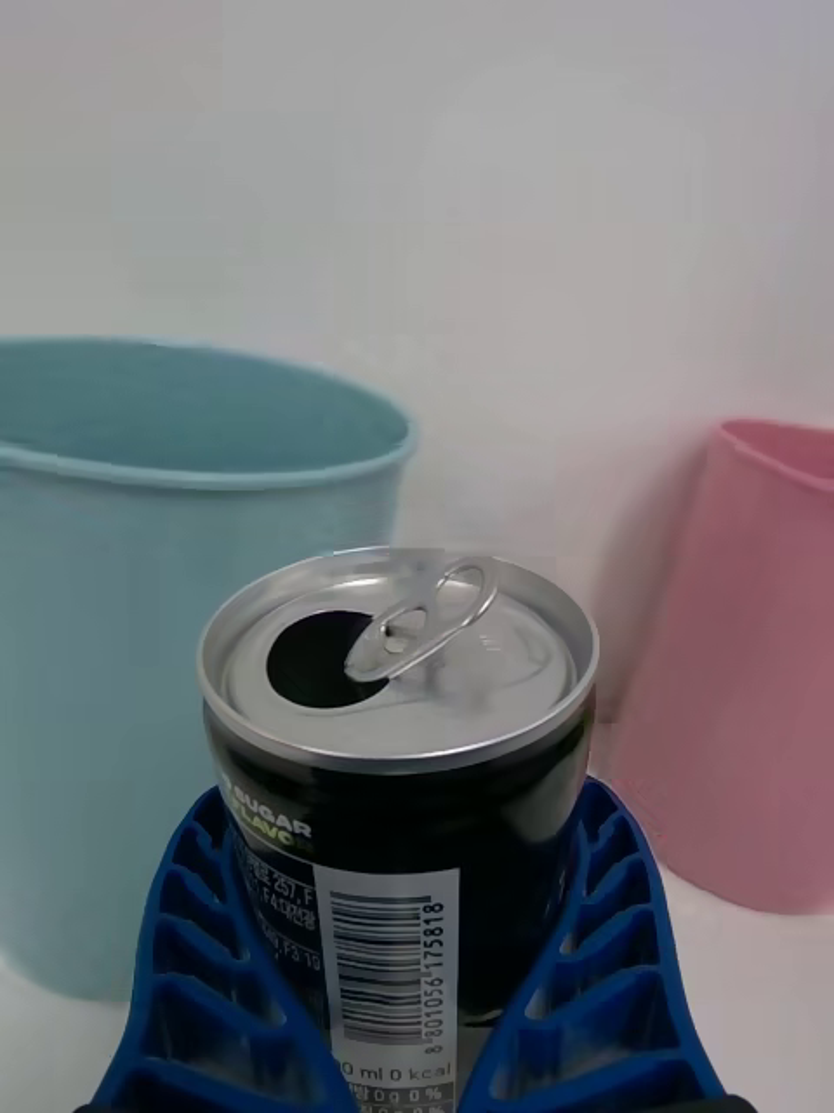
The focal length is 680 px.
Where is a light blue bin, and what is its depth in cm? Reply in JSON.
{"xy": [122, 505], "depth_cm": 16.1}
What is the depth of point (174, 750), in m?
0.20
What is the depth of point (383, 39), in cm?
27.4
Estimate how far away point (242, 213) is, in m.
0.29
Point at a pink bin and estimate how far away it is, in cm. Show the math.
Pixel: (725, 739)
Endpoints: (722, 426), (722, 896)
Span in the image = 896 - 426 = 470 px
Actual span ~ 24.4 cm
Distance = focal length * actual span / span in the image = 680 * 24.4 / 470 = 35.3 cm
